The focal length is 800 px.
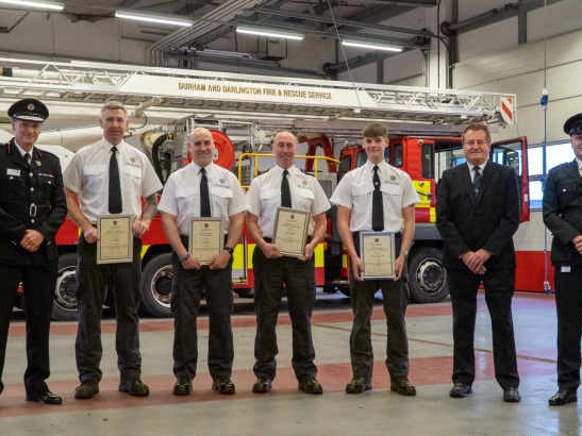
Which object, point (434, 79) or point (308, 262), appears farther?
point (434, 79)

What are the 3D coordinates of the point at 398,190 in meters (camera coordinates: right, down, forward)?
(0.82, -0.21, 6.17)

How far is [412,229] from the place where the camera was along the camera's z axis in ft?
20.2

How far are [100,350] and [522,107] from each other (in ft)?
52.9

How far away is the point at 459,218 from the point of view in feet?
19.4

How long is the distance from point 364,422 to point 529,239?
1441 cm

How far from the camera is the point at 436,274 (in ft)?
45.9

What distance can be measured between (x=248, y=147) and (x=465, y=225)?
7.54 m

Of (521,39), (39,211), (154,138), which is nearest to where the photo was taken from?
(39,211)

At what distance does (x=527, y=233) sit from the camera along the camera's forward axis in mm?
18540

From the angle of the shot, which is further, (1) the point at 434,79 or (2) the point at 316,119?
(1) the point at 434,79

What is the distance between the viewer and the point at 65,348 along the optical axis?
8.62 m

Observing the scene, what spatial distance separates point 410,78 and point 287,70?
192 inches

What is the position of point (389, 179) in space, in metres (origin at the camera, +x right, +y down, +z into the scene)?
(0.76, -0.30, 6.17)

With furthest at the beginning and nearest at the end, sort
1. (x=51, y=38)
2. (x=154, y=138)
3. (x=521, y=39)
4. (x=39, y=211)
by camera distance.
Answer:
(x=51, y=38), (x=521, y=39), (x=154, y=138), (x=39, y=211)

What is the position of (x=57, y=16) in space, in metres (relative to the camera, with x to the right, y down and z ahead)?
(-6.92, -5.99, 23.86)

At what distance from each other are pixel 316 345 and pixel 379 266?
3.14 meters

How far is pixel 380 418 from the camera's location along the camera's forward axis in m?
5.11

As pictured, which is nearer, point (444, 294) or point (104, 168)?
point (104, 168)

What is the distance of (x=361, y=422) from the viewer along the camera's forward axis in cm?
498

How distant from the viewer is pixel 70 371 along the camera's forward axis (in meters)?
7.13

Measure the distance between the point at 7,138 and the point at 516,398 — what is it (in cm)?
867

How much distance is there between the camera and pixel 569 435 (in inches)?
185
